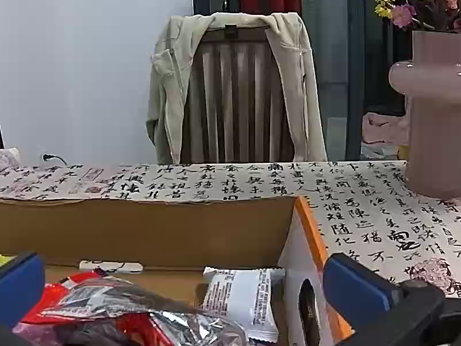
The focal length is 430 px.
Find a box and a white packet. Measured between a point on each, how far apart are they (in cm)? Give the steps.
Box: pixel (172, 239), depth ≈ 35.2 cm
White packet: pixel (236, 294), depth ≈ 27.9 cm
Difference across the image ≈ 5.1 cm
Depth difference = 35.2 - 27.9 = 7.3 cm
Straight-line distance = √(difference across the image² + depth difference²) = √(5.1² + 7.3²) = 8.9 cm
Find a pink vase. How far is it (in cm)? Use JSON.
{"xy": [444, 84], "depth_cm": 42.3}
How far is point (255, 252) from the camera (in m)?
0.35
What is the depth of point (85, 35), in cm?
178.2
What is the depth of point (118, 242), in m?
0.36
